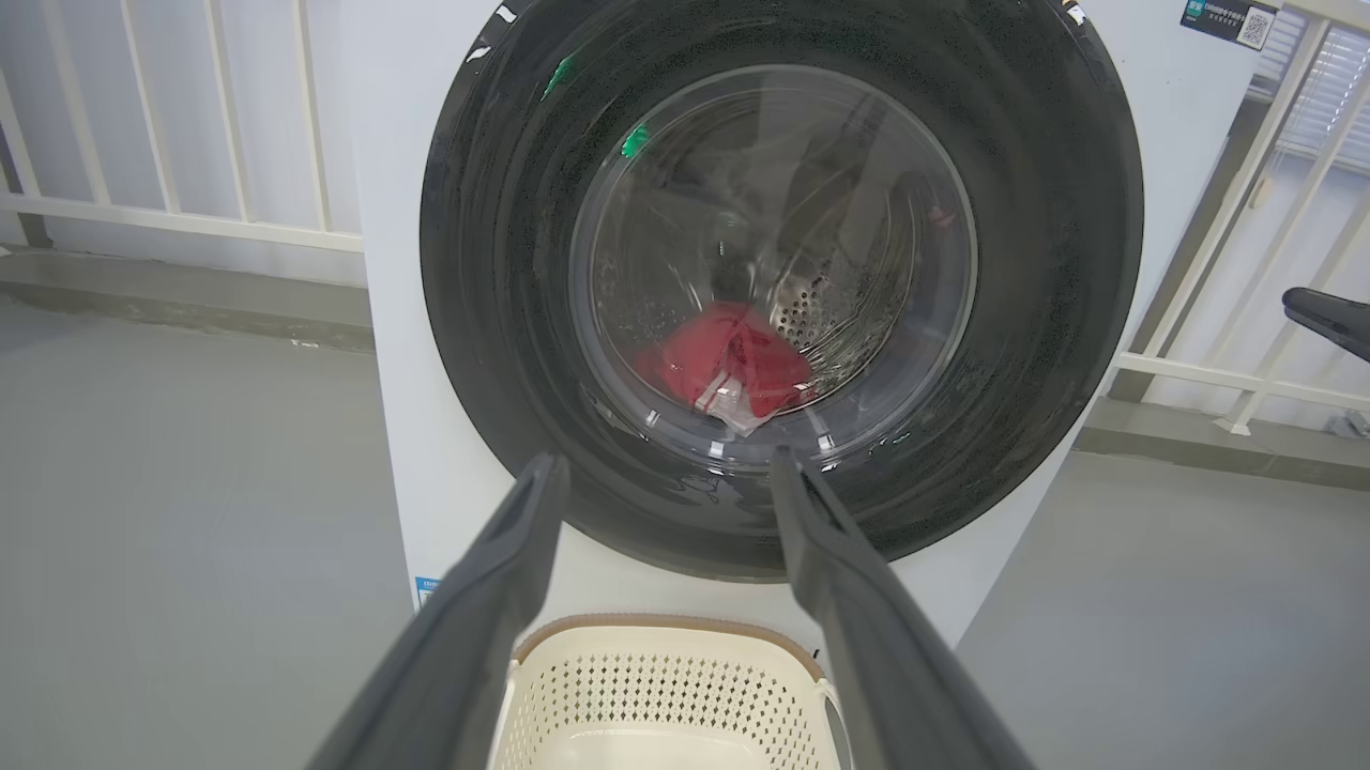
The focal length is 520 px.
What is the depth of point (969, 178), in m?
0.325
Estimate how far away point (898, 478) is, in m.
0.408
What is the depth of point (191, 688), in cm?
47.7
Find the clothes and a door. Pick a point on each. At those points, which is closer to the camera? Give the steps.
Clothes: at (728, 368), depth ≈ 49.3 cm
Door: at (492, 268), depth ≈ 34.7 cm
Depths: 34.7 < 49.3
Closer: door
